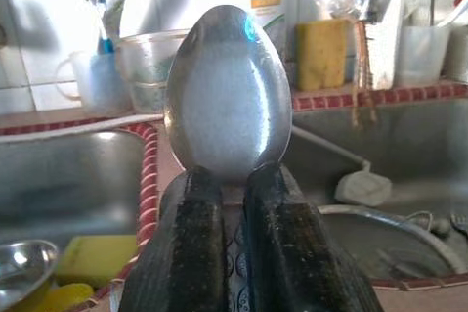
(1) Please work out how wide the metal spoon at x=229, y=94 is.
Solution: 3.6 cm
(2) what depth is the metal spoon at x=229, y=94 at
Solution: 11.0 cm
